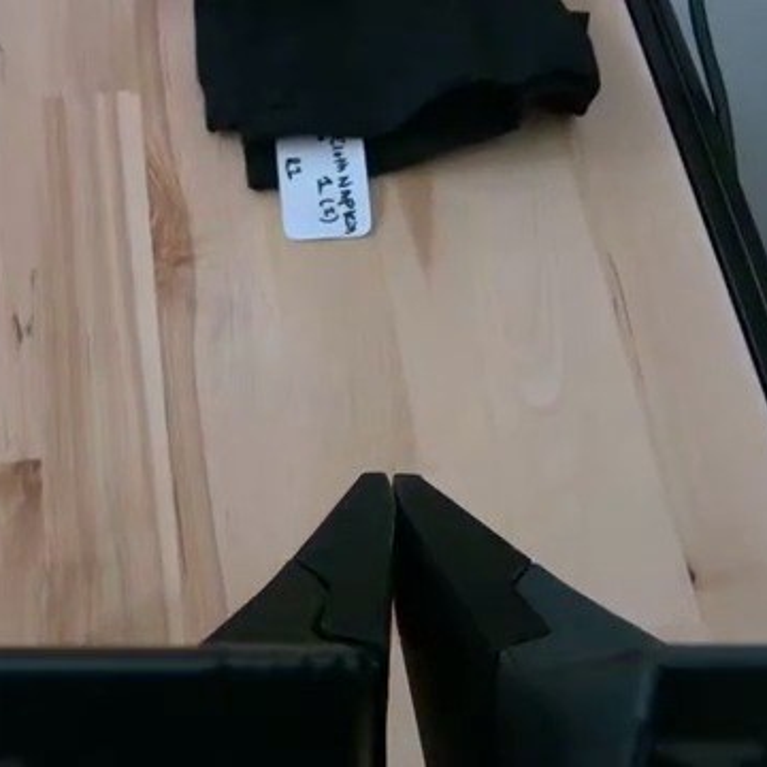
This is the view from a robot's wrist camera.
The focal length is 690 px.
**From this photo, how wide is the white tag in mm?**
37 millimetres

